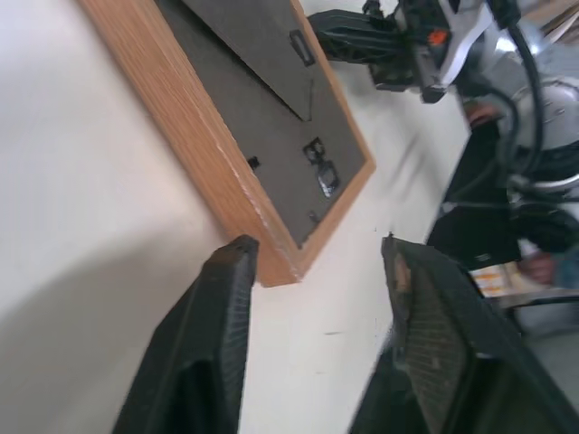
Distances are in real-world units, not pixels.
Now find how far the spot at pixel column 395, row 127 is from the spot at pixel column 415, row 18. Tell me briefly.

Looks like 0.116 metres.

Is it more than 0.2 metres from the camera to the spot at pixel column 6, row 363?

No

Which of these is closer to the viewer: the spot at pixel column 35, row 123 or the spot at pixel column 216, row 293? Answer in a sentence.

I'd say the spot at pixel column 216, row 293.

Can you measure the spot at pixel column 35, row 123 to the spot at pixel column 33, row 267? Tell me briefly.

approx 0.045 metres

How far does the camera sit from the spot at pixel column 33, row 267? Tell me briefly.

Looks like 0.099 metres.

